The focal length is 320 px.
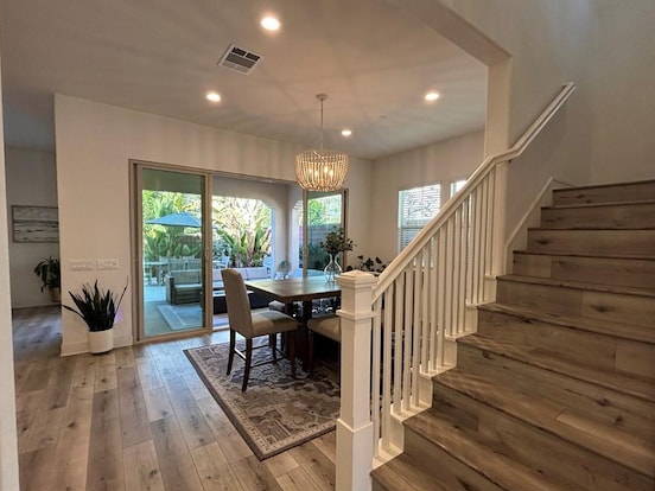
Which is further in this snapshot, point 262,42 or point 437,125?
point 437,125

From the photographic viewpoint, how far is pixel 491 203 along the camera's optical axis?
2.10m

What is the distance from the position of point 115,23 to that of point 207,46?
22.9 inches

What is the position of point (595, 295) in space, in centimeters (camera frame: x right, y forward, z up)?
(140, 164, -27)

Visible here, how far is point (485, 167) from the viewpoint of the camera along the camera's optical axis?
2.02 m

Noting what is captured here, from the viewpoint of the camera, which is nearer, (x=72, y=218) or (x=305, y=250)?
(x=72, y=218)

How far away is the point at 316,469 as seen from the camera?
1772 mm

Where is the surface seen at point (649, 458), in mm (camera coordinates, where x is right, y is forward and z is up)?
(1104, 1050, -730)

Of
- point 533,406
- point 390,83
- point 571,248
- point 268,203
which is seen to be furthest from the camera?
point 268,203

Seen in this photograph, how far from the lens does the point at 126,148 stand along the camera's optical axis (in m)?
3.77

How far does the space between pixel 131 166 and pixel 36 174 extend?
348 centimetres

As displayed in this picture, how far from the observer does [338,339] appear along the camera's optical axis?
2.80 metres

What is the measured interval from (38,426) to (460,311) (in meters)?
2.89

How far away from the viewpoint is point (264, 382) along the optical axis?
2.81 meters

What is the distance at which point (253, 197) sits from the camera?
755cm

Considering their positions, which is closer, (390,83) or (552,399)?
(552,399)

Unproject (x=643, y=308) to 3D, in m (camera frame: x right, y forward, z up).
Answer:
(1.50, 1.48, -0.30)

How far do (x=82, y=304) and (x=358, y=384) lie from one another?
3347mm

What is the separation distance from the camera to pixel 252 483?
167cm

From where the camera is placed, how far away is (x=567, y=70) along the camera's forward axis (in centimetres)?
262

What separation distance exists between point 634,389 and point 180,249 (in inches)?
175

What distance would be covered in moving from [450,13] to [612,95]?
2277mm

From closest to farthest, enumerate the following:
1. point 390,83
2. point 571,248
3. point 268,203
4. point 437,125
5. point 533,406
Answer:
point 533,406 → point 571,248 → point 390,83 → point 437,125 → point 268,203
